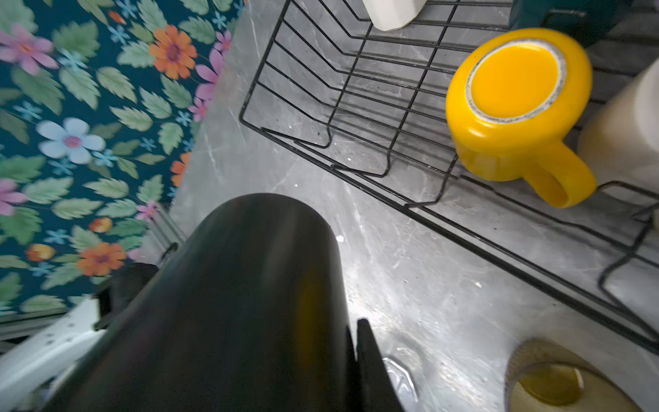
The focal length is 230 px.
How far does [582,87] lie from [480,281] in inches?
7.15

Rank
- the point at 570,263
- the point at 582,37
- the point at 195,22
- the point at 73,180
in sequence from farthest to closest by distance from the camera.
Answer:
1. the point at 195,22
2. the point at 73,180
3. the point at 570,263
4. the point at 582,37

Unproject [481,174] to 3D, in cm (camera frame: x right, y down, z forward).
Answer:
(12.6, -2.1, 21.4)

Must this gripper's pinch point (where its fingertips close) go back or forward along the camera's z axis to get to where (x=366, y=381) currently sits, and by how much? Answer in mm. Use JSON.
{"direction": "back", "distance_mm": 31}

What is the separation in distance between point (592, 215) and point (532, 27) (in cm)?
16.6

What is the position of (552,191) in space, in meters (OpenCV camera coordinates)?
(0.163, -0.005, 0.183)

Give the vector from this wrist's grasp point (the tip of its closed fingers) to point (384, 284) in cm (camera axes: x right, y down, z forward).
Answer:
(5.2, 5.2, 19.9)

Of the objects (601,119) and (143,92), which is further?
(143,92)

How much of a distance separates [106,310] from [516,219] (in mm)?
542

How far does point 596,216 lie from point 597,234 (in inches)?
0.60

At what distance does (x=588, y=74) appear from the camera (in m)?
0.132

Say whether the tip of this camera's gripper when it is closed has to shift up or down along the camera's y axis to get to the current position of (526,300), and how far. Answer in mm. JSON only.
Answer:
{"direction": "down", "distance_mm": 43}

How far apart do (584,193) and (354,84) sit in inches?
11.82

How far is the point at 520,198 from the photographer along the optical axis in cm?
23.7

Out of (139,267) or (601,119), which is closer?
(601,119)

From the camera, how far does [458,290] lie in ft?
0.829

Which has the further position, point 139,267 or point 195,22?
point 195,22

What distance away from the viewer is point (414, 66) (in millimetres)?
313

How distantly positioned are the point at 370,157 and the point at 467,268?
0.578 ft

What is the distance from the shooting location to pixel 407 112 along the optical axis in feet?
0.958

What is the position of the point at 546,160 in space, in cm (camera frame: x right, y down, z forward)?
(12.6, -2.2, 14.5)

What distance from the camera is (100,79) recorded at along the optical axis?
47.7 cm

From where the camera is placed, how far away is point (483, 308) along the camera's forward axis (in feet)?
0.788

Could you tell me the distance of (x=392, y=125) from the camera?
0.317 metres

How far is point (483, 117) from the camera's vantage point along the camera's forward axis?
0.494ft

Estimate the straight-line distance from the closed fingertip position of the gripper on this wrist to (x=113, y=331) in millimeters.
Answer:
70

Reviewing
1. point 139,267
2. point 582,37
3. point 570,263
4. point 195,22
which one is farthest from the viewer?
point 195,22
